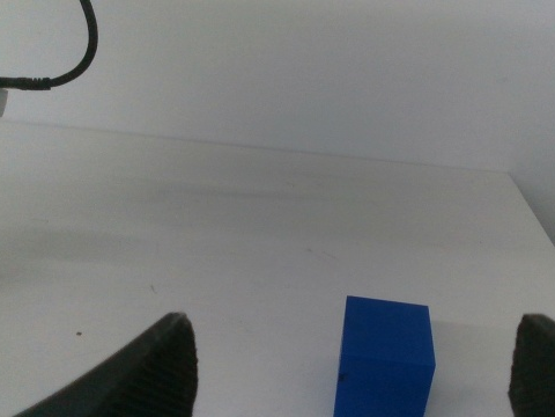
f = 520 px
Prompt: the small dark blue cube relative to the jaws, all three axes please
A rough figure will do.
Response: right 24 mm, down 88 mm, forward 124 mm

